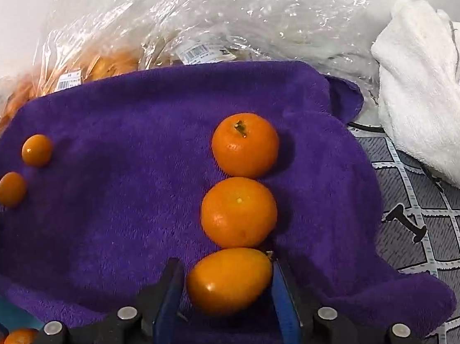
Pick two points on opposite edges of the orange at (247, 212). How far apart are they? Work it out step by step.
True size ≈ 4.0 cm
Endpoints: (200, 212), (276, 212)
Size in pixels = 276 - 200 = 76 px
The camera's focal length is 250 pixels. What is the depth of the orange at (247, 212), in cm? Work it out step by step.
Depth = focal length · true size / size in pixels = 250 · 4.0 / 76 = 13.2 cm
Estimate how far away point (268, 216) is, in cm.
12.5
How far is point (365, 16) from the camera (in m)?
0.203
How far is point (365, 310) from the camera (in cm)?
8.2
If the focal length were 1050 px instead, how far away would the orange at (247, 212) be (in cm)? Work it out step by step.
Depth = focal length · true size / size in pixels = 1050 · 4.0 / 76 = 55.3 cm
